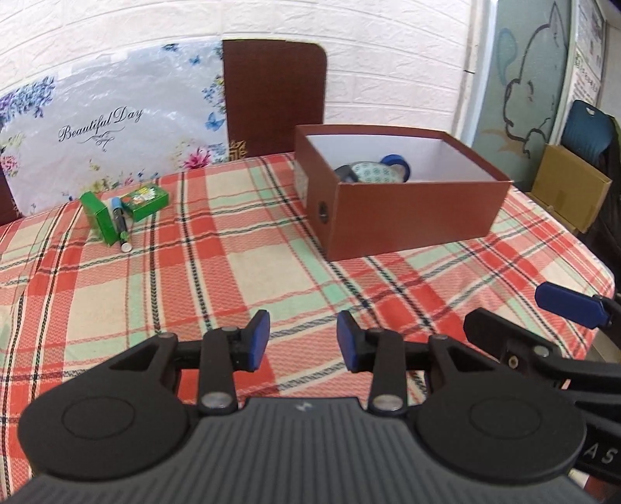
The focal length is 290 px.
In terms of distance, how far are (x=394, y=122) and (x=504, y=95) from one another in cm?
54.4

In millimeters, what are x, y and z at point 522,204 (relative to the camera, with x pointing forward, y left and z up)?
(495, -488, 99)

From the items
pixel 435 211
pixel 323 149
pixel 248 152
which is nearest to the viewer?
pixel 435 211

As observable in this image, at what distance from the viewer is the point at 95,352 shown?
8.34 inches

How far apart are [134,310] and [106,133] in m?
0.35

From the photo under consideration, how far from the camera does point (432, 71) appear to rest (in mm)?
616

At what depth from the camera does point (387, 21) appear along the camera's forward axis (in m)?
0.49

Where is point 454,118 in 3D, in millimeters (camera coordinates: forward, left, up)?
(743, -476, 409)

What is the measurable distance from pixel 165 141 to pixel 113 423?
52.4 cm

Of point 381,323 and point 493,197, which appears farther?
point 493,197

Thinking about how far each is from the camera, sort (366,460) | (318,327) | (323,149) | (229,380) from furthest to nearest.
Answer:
(323,149), (318,327), (229,380), (366,460)

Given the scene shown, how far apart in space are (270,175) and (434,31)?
60.3cm

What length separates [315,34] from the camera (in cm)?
46.6

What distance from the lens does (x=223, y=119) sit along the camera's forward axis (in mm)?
490

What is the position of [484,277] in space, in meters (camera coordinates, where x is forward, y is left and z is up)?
(0.320, -0.236, -0.035)

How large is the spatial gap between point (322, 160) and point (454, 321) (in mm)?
224

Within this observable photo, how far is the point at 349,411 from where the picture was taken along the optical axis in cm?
5.7

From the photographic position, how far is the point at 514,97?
0.76 metres

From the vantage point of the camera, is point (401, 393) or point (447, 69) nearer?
point (401, 393)

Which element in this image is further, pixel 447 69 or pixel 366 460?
pixel 447 69

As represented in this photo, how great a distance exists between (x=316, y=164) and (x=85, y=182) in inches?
17.38

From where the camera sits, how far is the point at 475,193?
32.1 centimetres

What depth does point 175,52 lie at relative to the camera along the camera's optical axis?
37.6 centimetres
